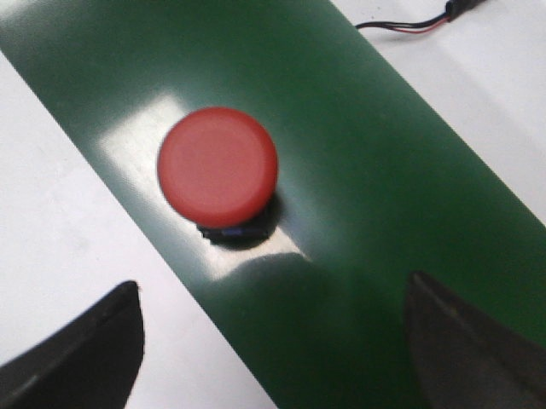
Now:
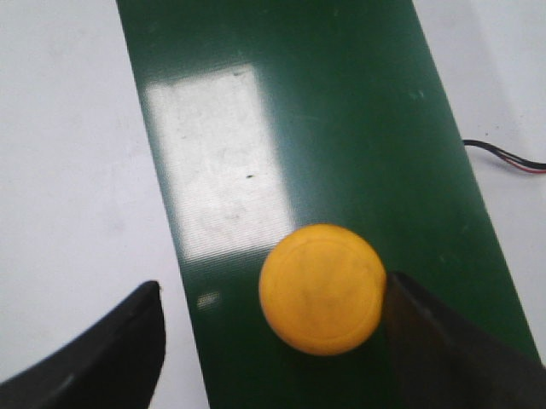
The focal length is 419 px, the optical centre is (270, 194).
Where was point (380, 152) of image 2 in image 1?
[279, 55]
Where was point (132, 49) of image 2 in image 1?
[15, 61]
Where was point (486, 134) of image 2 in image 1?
[372, 17]
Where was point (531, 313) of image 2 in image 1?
[477, 150]
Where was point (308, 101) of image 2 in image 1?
[196, 38]
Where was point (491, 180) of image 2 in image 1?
[394, 54]
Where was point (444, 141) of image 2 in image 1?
[329, 22]
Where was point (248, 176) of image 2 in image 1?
hidden
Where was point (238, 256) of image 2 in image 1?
hidden
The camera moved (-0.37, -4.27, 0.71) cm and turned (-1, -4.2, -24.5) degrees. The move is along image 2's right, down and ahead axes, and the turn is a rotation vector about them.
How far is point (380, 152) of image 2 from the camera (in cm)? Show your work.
Same point in image 1: (279, 55)
Lens distortion: small
Without the rotation = (279, 55) rotated by (1, 4.2, 24.5) degrees = (368, 69)
Parallax in y = 69 − 152 = -83 px
Pixels from centre = 69 − 194 = -125 px
Depth = (focal length × move down − pixels from centre × move ahead) ÷ parallax = (419 × (-4.27) − (-125) × 0.71) ÷ (-83) = (-1789.13 − (-88.75)) ÷ (-83) = -1700.38 ÷ (-83) = 20.5 cm
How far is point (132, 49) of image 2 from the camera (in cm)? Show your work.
Same point in image 1: (15, 61)
Lens distortion: small
Without the rotation = (15, 61) rotated by (1, 4.2, 24.5) degrees = (129, -27)
Parallax in y = -27 − 49 = -76 px
Pixels from centre = -27 − 194 = -221 px
Depth = (focal length × move down − pixels from centre × move ahead) ÷ parallax = (419 × (-4.27) − (-221) × 0.71) ÷ (-76) = (-1789.13 − (-156.91)) ÷ (-76) = -1632.22 ÷ (-76) = 21.5 cm
